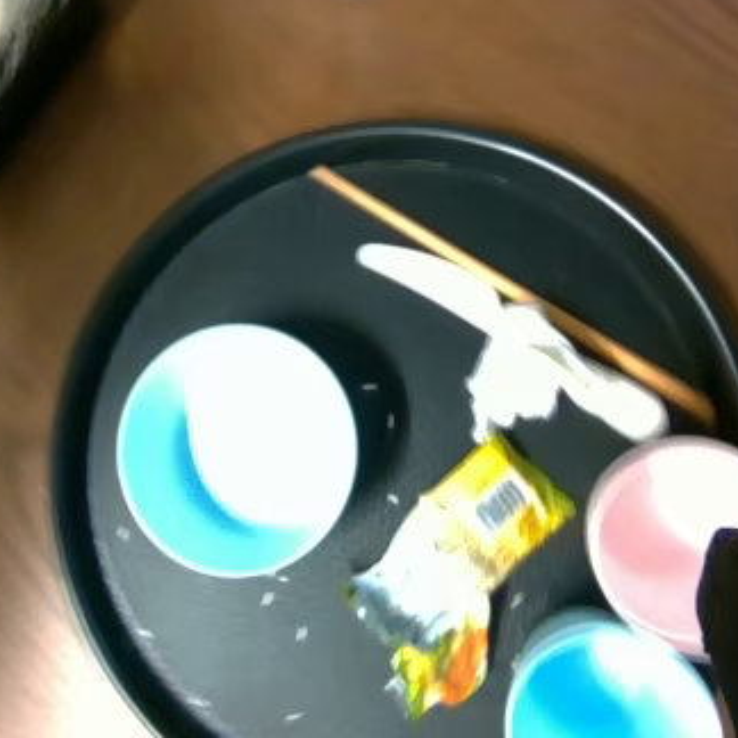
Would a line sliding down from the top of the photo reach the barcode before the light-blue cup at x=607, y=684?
yes
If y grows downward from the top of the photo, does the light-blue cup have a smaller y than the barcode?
no
